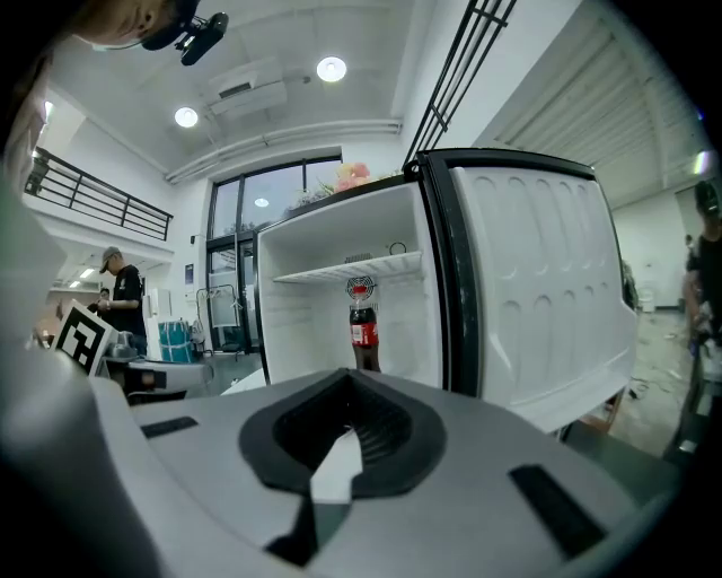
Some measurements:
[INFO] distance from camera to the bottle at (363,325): 1.2 feet
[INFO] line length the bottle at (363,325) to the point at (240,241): 13.9 feet
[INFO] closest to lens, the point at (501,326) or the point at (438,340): the point at (501,326)
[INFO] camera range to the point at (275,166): 11.7 feet
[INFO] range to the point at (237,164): 10.6 feet
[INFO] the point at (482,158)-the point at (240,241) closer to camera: the point at (482,158)
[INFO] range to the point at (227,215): 11.6 feet
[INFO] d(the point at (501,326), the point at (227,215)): 16.9 feet
